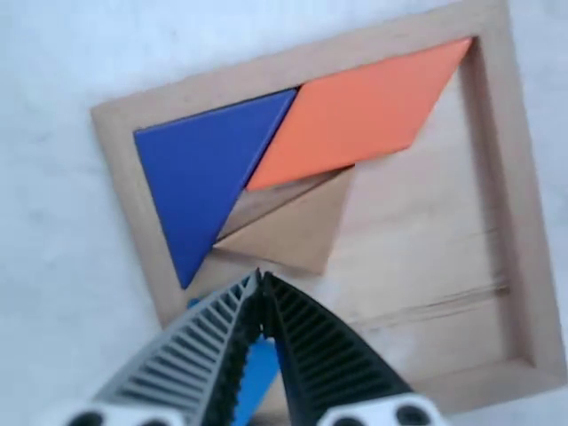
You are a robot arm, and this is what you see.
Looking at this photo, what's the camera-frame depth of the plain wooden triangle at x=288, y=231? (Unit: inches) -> 4.9 inches
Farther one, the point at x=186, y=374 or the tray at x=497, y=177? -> The tray at x=497, y=177
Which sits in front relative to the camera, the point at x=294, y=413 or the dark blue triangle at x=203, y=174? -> The point at x=294, y=413
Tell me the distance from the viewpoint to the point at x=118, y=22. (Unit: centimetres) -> 11.1 centimetres
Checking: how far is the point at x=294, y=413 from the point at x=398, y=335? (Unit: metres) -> 0.061 metres
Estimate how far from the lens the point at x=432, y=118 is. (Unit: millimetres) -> 121 millimetres
